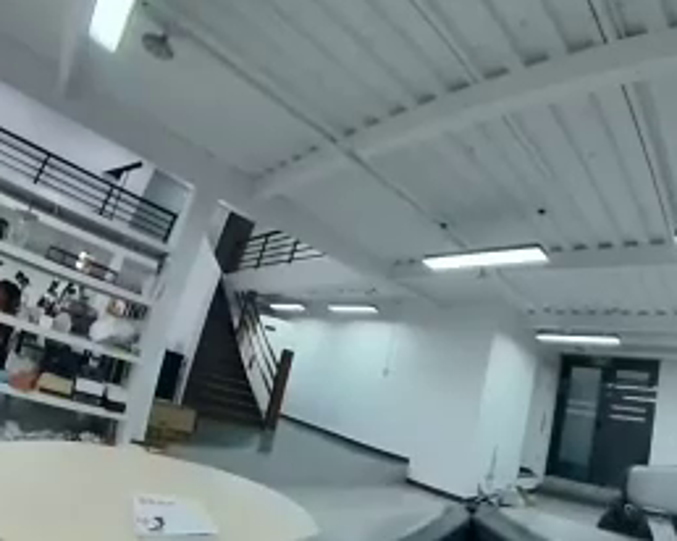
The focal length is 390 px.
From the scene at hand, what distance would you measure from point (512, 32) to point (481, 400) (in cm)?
424.5

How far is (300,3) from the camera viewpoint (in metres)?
1.96

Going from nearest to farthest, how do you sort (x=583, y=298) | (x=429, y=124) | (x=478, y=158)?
(x=429, y=124) < (x=478, y=158) < (x=583, y=298)

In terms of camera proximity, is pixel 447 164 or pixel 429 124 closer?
pixel 429 124

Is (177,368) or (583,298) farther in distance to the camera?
(177,368)

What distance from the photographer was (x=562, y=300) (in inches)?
181.44

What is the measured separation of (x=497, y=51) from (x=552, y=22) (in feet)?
1.08

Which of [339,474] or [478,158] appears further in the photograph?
[339,474]

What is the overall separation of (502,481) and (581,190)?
4.33 m

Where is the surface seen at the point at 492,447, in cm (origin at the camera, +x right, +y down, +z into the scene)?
(196.2, 240.4, 469.4)

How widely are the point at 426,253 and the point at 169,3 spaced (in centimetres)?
340.2

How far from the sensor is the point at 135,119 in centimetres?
353.4

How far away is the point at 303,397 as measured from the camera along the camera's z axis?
7.16 meters

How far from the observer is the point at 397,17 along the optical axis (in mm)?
1822

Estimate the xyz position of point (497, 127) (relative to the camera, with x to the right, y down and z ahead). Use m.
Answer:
(0.934, -0.919, 2.274)

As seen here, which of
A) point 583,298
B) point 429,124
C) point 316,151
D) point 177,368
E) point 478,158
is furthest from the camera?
point 177,368

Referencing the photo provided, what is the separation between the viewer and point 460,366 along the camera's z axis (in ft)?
16.45

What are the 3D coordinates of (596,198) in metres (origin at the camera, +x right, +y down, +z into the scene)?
(1.832, -0.585, 2.458)

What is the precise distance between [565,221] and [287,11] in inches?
99.07

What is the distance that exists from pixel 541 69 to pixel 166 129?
3220mm

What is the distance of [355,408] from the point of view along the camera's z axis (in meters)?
6.16

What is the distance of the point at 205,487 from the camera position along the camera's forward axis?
1.26m

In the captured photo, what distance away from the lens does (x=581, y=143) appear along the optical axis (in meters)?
2.07
